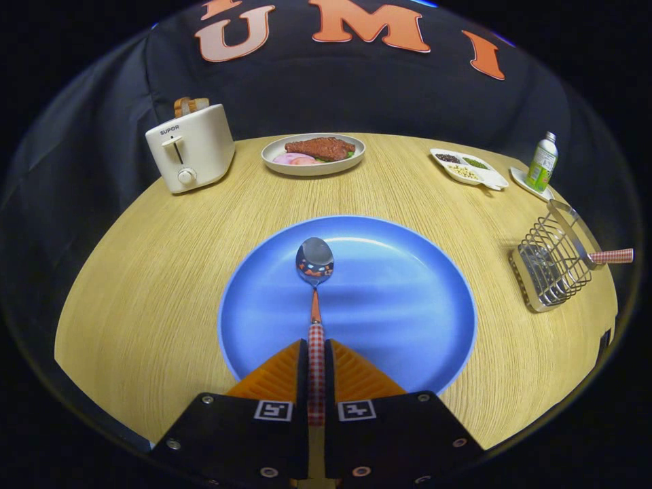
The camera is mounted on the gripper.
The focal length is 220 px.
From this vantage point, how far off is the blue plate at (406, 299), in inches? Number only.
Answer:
7.0
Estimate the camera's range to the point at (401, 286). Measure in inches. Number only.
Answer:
7.4
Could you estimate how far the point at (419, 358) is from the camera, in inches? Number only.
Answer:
5.4
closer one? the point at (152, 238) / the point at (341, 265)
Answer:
point at (341, 265)
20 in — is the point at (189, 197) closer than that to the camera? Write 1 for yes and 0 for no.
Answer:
1
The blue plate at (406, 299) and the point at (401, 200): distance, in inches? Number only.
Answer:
6.9
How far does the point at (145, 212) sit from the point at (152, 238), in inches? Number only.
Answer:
4.4
